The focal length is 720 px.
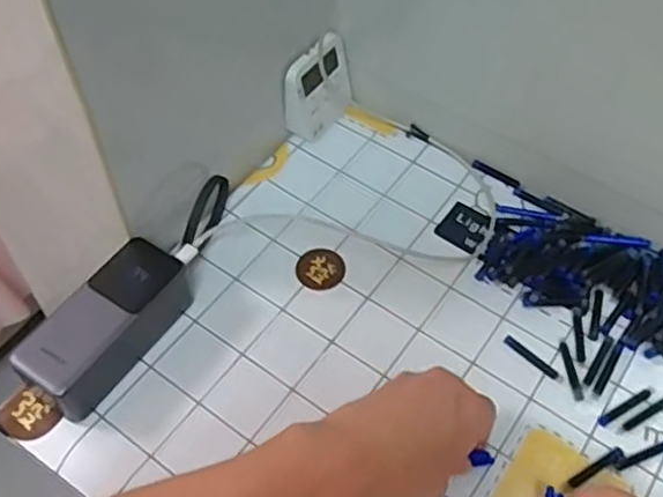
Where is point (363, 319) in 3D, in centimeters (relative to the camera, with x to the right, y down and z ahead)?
(2.5, 5.6, 56.7)

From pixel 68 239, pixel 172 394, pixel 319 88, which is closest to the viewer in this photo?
pixel 172 394

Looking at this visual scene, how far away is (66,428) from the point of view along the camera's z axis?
20.15 inches

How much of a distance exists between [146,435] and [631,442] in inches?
13.52

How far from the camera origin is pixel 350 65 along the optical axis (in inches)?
26.41

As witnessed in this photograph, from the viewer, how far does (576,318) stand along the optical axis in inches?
22.38

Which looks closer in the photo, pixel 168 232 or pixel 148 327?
pixel 148 327

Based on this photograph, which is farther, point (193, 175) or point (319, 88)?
point (319, 88)

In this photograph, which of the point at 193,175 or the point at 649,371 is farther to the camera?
the point at 193,175

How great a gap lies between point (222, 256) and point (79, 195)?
36.1cm

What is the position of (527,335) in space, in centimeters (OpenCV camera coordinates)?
(15.2, 6.8, 56.1)

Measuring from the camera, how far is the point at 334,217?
628 millimetres

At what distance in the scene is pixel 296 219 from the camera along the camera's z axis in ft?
2.053

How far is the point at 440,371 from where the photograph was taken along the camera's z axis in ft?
1.467

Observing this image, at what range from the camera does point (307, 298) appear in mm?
579

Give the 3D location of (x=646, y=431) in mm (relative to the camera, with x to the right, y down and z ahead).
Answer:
(226, 131, 517)

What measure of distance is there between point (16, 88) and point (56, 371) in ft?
1.873

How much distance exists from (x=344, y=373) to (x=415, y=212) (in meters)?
0.170

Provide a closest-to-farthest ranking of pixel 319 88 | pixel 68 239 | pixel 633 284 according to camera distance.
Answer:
pixel 633 284, pixel 319 88, pixel 68 239

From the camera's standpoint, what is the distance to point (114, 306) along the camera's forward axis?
20.25 inches

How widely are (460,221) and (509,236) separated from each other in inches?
1.76

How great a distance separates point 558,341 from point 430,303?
0.103 meters

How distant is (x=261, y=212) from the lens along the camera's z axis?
2.058 feet
